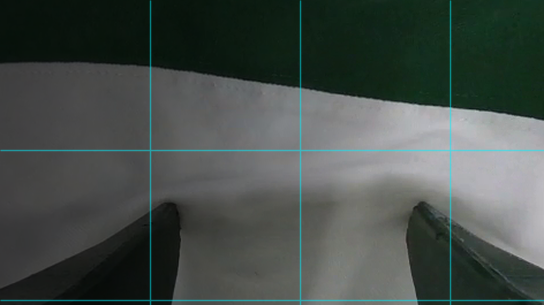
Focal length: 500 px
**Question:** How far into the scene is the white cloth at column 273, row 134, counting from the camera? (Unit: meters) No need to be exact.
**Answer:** approximately 0.15 m

